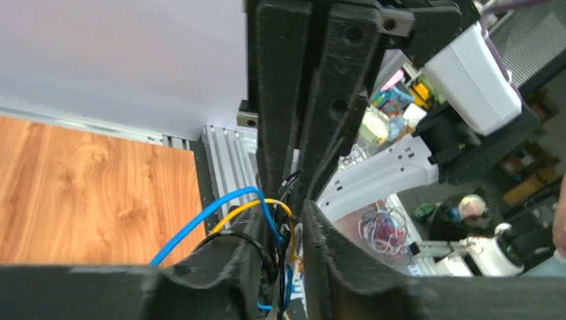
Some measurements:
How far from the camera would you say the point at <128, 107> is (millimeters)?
636 mm
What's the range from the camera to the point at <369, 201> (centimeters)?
48.9 cm
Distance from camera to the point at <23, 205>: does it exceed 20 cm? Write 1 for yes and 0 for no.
1
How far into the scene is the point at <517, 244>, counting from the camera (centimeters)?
89.7 cm
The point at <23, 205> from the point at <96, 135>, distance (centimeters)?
16.6 cm
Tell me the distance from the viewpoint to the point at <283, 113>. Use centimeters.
16.0 cm
